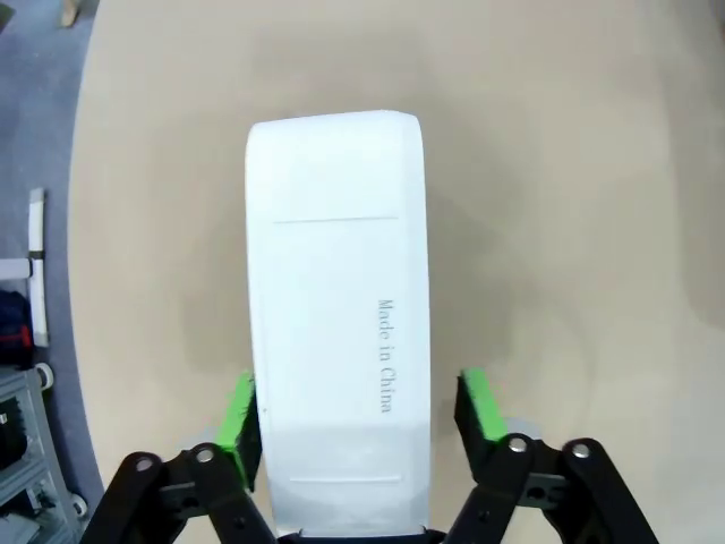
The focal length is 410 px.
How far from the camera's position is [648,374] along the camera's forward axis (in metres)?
0.18

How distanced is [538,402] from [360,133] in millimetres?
151

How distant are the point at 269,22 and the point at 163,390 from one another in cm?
18.5

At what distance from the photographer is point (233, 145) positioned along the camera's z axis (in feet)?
0.56

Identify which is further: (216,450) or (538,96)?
(538,96)

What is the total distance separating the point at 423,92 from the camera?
172mm

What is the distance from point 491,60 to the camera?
0.17 m

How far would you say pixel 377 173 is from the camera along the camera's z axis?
105 millimetres

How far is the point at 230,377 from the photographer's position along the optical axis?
176 millimetres

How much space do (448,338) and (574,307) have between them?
0.212 ft

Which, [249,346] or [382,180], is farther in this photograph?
[249,346]

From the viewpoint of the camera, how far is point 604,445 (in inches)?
7.17

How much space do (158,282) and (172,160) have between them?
0.06m

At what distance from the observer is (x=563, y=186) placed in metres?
0.17

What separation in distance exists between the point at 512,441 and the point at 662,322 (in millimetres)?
145

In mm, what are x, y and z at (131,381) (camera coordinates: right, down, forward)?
(-113, 51, 176)

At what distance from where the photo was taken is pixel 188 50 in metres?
0.17

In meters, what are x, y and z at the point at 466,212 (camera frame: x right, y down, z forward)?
(0.046, -0.029, 0.175)

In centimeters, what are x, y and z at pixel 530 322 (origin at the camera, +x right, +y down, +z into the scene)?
(7.8, 2.0, 17.8)

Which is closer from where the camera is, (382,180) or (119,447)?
(382,180)

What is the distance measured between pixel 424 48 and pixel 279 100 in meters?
0.07
